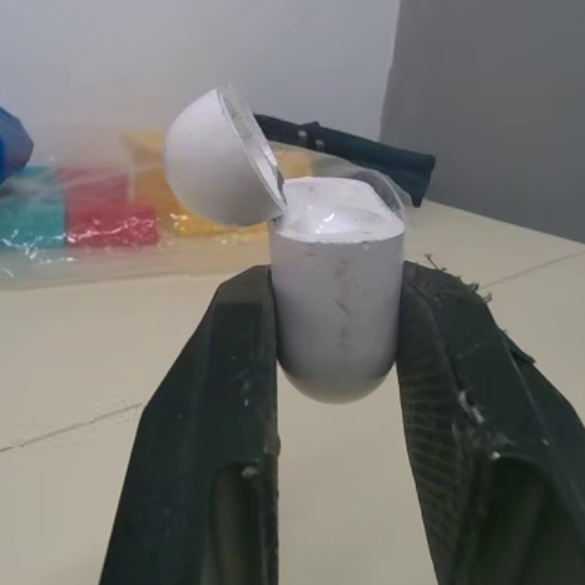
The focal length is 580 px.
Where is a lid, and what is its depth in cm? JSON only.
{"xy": [223, 174], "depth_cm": 8.0}
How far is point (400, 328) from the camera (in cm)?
8.7
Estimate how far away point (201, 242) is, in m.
0.457
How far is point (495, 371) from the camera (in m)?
0.065
